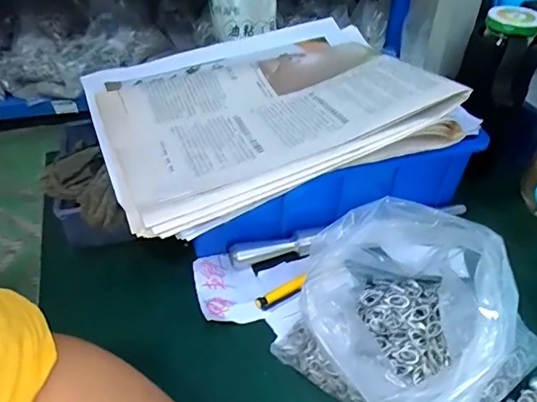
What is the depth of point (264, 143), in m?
0.420
